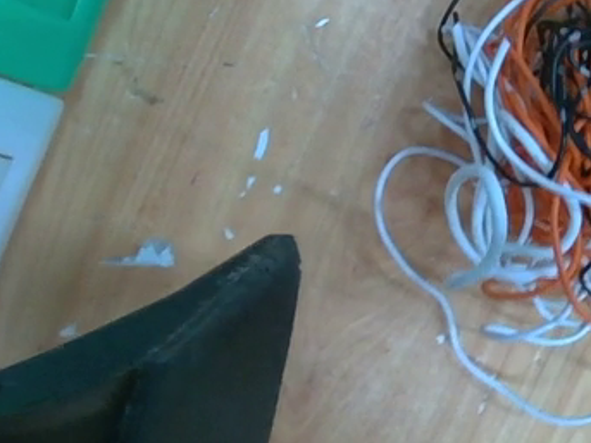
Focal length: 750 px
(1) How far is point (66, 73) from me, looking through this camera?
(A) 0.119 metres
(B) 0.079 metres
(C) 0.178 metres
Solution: (C)
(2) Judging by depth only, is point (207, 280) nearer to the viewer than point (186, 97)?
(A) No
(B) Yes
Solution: (B)
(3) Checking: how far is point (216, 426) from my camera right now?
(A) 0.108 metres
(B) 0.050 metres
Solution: (A)
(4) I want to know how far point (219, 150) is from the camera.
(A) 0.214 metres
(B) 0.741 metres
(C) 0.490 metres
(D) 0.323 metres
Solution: (A)
